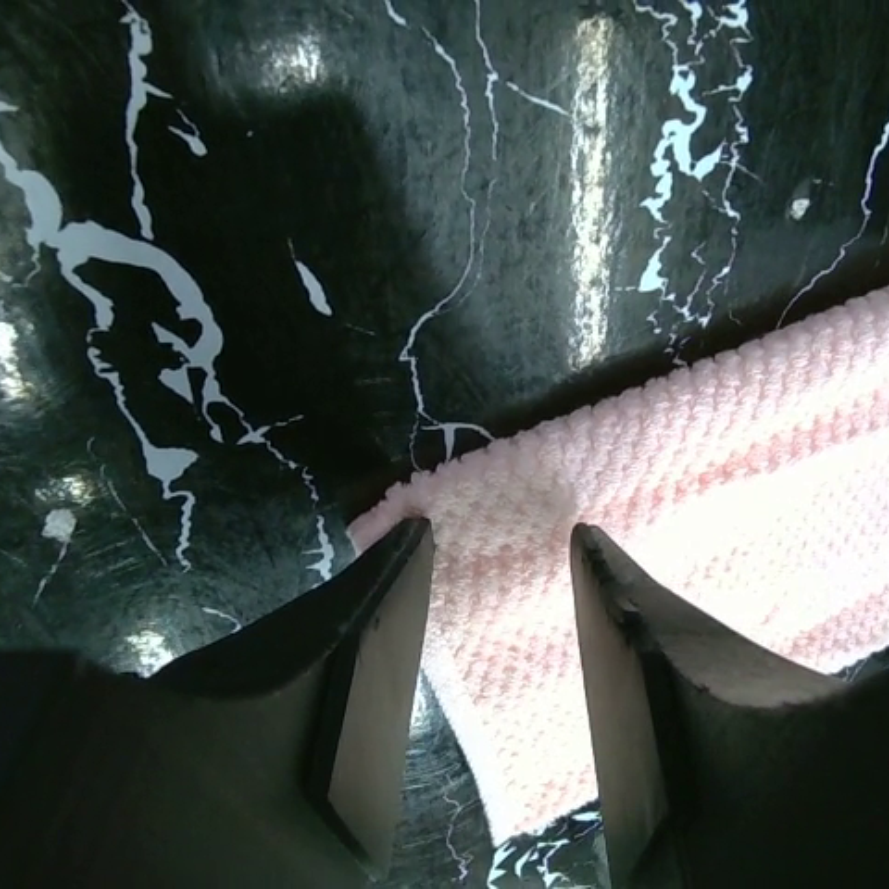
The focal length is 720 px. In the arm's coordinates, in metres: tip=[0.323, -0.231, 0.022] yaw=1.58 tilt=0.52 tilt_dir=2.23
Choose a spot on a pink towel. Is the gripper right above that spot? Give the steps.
Pink towel: at (828, 480)
Going straight down, the gripper lands at: (487, 533)
Offset right in the picture ≈ 0.093 m
Offset up in the picture ≈ -0.008 m (measured in the arm's xy plane; from this camera angle, the point appears above the landing spot)
Picture right, in the arm's axes = (cos(yaw), sin(yaw)) = (cos(1.58), sin(1.58)) = (-0.009, 1.000)
Picture up, in the arm's axes = (-sin(yaw), cos(yaw)) = (-1.000, -0.009)
Move = offset right × picture right + offset up × picture up = 0.093 × (-0.009, 1.000) + (-0.008) × (-1.000, -0.009) = (0.007, 0.093) m
New position = tip + move = (0.323, -0.231) + (0.007, 0.093) = (0.330, -0.138) m
Distance to move = √(0.007² + 0.093²) = 0.093 m
Lined up (within 0.02 m)? 0.093 ≥ 0.02, so no
